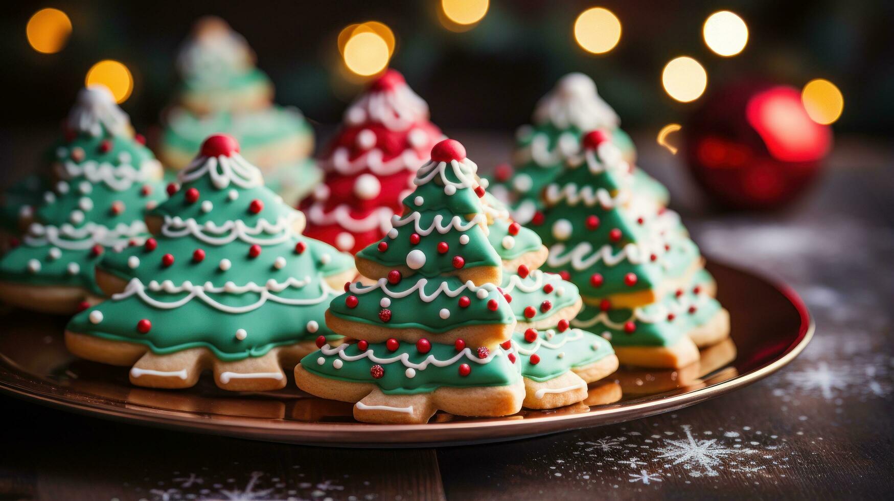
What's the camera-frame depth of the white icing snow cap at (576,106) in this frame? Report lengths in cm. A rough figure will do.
Approximately 51 cm
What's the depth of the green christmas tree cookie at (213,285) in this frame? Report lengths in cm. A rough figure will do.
Approximately 39 cm
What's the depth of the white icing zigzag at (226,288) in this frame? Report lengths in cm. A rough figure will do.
Approximately 39 cm
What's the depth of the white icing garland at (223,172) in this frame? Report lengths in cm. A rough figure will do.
Approximately 40 cm
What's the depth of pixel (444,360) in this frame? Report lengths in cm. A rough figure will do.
Approximately 36 cm
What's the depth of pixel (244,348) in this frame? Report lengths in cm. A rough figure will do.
Approximately 38 cm
